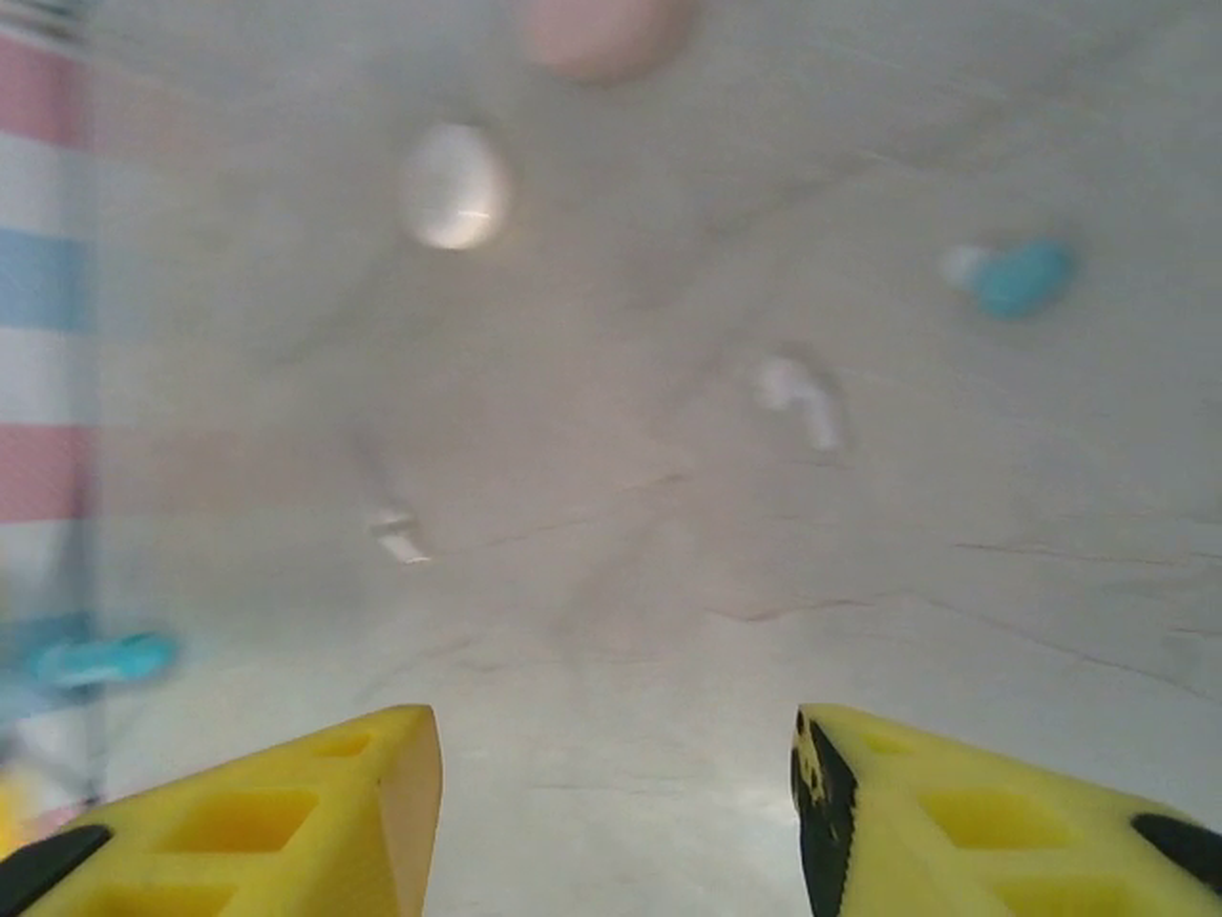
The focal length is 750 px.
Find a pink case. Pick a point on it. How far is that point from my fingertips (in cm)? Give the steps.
Where the fingertips would meet: at (614, 744), depth ~ 9.3 cm
Pink case: at (602, 29), depth ~ 24.0 cm
Forward = object depth - fingertip depth = 24.0 - 9.3 = 14.7 cm
Right of the fingertips ~ -0.1 cm
Down from the fingertips ~ -17.4 cm
Distance = sqrt(forward**2 + right**2 + down**2) = sqrt(14.7**2 + (-0.1)**2 + (-17.4)**2) = 22.8 cm
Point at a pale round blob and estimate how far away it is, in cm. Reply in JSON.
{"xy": [455, 186], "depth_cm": 29.6}
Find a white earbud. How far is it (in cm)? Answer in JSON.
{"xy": [802, 402], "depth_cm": 22.3}
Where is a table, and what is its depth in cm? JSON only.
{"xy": [631, 631], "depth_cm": 26.8}
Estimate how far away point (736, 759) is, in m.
0.242
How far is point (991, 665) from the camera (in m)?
0.193
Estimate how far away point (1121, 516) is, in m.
0.174
